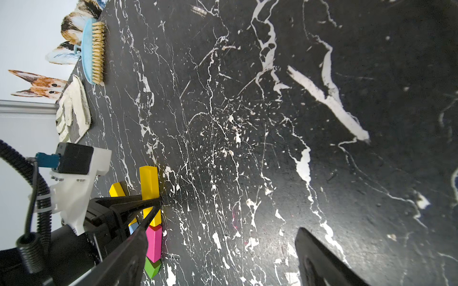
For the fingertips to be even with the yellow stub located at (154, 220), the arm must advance 0.122 metres.
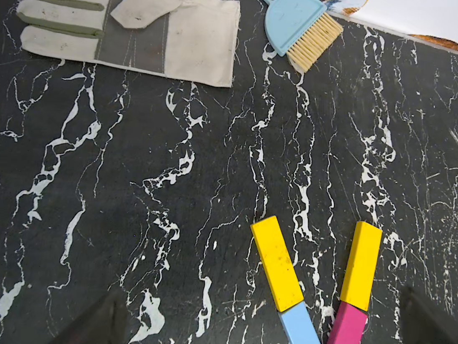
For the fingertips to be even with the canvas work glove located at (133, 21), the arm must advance 0.309 metres.
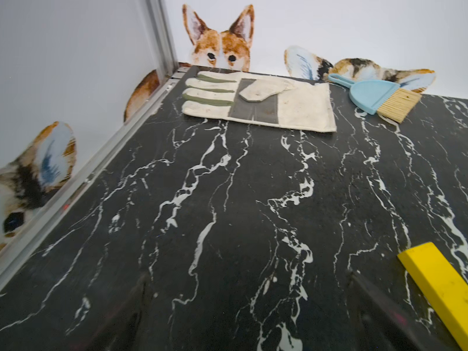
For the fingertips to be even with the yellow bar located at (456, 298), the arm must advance 0.029 metres.
